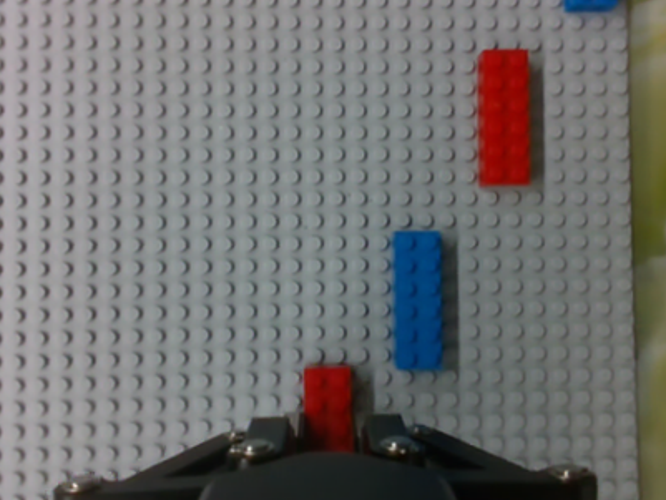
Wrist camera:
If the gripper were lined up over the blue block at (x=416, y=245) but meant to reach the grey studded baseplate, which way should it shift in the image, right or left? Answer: left
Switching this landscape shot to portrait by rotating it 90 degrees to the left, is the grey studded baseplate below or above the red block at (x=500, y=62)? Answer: below
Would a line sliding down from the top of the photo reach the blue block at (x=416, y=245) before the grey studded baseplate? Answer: no
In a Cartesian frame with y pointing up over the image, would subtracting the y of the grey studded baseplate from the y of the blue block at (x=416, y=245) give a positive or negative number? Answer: negative
